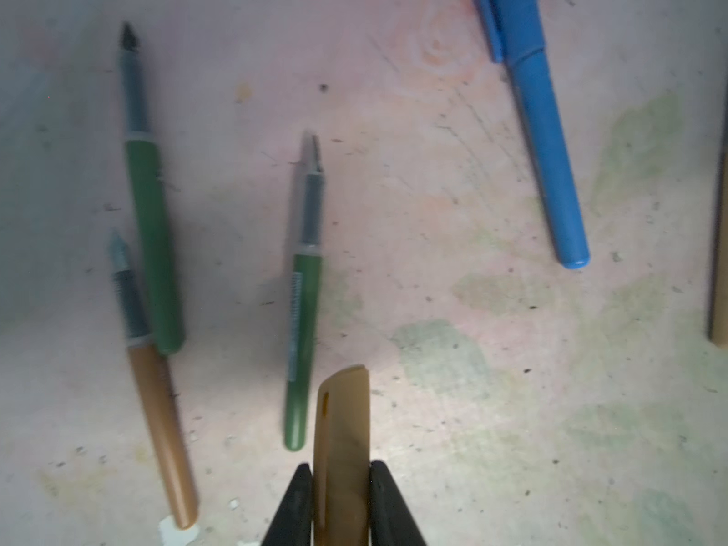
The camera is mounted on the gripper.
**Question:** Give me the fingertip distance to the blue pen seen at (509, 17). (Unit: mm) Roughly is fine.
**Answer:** 162

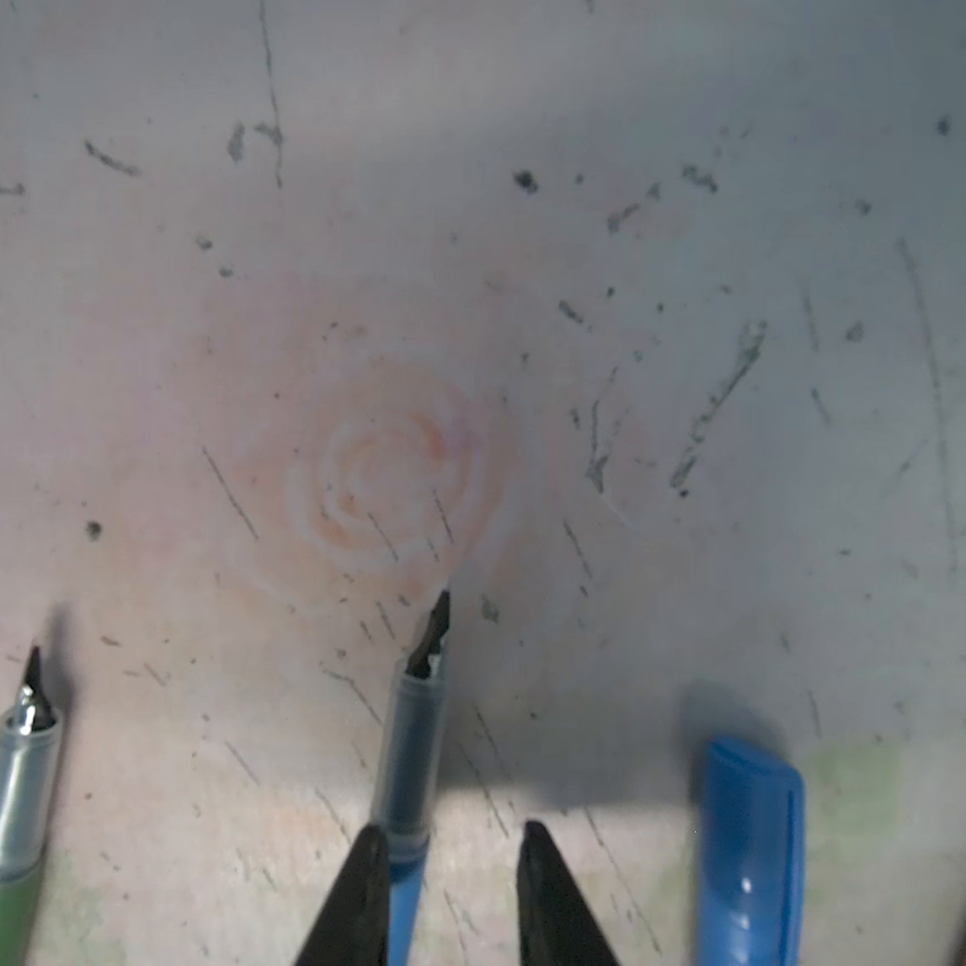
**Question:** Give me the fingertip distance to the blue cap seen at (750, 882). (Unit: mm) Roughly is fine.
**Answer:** 51

